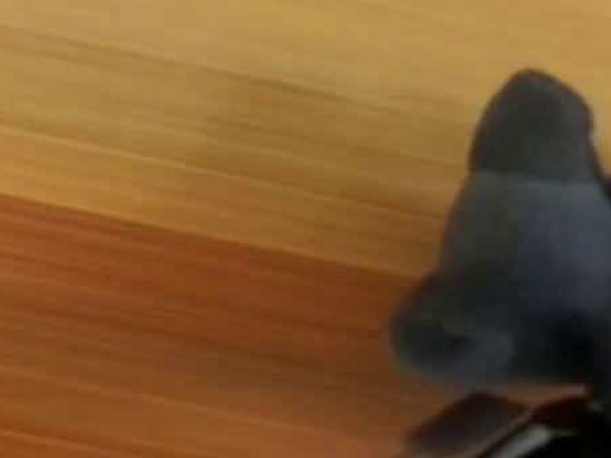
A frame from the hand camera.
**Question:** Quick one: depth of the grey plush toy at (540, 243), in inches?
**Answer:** 5.2

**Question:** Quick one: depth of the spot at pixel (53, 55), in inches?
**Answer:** 7.4

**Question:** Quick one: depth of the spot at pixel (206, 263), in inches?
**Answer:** 7.5

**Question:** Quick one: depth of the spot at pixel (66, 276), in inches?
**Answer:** 7.7

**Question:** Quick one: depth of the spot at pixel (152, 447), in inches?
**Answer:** 7.9

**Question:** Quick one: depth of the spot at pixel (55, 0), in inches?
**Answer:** 7.3

